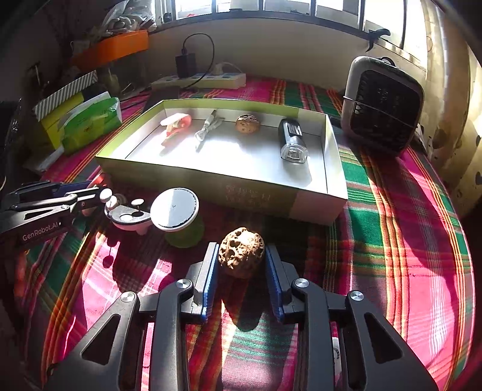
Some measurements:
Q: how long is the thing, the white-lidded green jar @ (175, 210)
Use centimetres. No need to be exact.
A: 4 cm
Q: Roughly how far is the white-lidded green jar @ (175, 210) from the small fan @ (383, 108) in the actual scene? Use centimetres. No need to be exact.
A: 27 cm
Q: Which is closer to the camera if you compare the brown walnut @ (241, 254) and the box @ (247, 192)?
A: the brown walnut
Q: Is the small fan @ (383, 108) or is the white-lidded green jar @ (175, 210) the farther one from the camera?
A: the small fan
